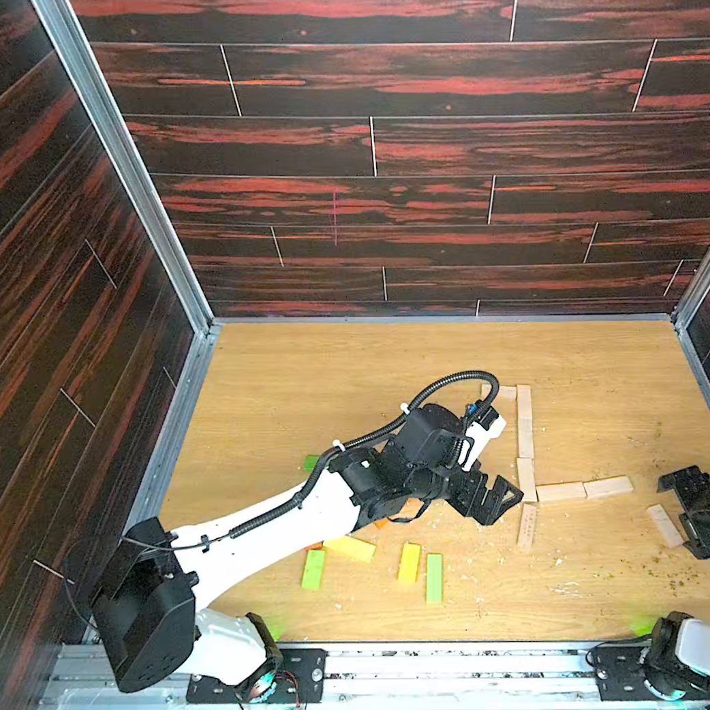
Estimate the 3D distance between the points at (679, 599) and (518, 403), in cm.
44.2
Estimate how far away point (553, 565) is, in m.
0.854
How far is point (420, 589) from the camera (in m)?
0.831
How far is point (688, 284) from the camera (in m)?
1.172
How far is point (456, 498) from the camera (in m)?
0.671
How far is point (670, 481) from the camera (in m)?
0.816
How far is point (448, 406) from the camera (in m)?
1.068
